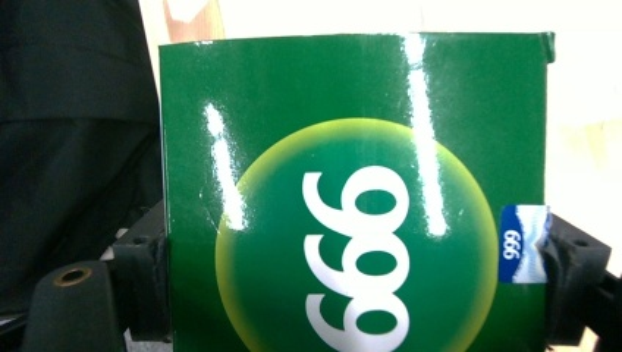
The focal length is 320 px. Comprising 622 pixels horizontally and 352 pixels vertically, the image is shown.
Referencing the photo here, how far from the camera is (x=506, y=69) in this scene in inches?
2.47

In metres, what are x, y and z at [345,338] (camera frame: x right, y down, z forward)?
(0.007, 0.035, 0.068)

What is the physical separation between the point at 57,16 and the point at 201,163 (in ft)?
0.968

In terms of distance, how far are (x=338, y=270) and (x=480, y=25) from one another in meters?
0.346

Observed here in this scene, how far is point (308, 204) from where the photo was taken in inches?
2.59

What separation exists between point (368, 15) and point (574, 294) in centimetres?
29.5

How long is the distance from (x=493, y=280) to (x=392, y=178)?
0.102ft

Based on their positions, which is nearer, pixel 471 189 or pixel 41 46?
pixel 471 189

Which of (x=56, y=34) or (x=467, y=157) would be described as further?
(x=56, y=34)

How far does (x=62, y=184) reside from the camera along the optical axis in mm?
263

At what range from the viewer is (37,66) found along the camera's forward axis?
0.813 ft

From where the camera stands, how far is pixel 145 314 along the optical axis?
0.070 metres

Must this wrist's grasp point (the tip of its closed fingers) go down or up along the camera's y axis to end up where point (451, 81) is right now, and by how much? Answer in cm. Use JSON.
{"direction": "up", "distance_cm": 2.5}

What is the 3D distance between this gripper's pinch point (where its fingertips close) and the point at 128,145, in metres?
0.266

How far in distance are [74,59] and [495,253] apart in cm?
32.3

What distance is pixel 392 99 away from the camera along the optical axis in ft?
0.208

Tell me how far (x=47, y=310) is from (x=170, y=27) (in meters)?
0.279

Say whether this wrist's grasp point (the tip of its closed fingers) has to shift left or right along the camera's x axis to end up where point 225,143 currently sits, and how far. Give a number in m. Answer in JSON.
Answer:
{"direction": "left", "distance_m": 0.026}

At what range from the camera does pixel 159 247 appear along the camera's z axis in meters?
0.068

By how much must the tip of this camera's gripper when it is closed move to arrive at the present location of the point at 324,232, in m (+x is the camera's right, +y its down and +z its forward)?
(-0.006, 0.005, -0.046)

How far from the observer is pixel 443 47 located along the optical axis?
6.2 centimetres

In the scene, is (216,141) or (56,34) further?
(56,34)

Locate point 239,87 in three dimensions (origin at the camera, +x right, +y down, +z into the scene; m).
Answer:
(-0.014, -0.018, 0.065)

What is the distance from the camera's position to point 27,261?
0.261 meters

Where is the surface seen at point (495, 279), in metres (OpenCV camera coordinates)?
(0.039, 0.022, 0.067)
